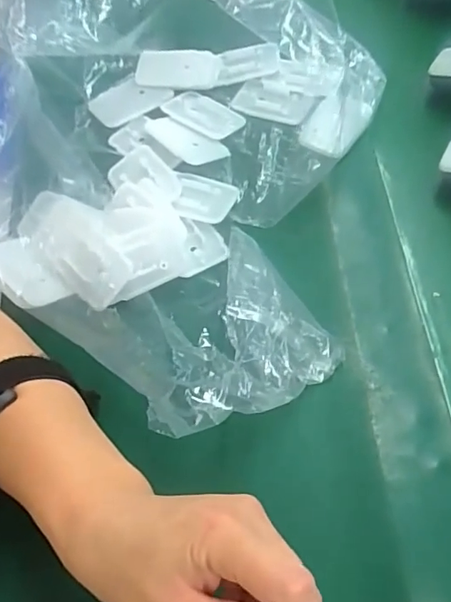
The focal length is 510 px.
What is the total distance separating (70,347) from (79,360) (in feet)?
0.038

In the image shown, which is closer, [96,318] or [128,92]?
[96,318]

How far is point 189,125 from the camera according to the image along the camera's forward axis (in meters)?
0.464

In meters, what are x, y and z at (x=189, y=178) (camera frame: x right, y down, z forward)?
(-0.025, -0.093, 0.431)

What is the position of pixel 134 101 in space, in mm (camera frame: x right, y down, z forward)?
(-73, -165, 487)

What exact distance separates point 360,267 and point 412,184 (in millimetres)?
98

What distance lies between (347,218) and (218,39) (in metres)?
0.209

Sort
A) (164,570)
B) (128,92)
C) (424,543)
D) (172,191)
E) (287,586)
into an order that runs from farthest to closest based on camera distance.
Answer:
(128,92) > (172,191) > (424,543) > (164,570) > (287,586)

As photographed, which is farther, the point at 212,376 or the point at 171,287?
the point at 171,287

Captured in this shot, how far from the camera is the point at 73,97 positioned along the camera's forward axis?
490 millimetres

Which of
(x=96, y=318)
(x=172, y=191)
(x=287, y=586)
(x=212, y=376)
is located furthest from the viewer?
(x=172, y=191)

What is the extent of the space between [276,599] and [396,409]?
173 millimetres

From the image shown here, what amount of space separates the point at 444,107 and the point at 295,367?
0.288 m

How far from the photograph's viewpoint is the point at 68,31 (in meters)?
0.412

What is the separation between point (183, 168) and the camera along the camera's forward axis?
438 millimetres

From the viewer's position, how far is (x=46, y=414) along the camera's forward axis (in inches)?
10.67

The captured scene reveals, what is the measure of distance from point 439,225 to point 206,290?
189 mm

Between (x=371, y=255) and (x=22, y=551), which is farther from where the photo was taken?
(x=371, y=255)

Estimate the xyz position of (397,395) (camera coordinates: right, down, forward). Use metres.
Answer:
(0.112, 0.061, 0.311)

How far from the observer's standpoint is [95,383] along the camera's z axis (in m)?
0.335

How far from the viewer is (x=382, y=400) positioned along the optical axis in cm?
31.0

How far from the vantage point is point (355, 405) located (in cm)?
31.0

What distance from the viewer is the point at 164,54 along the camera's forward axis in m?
0.507
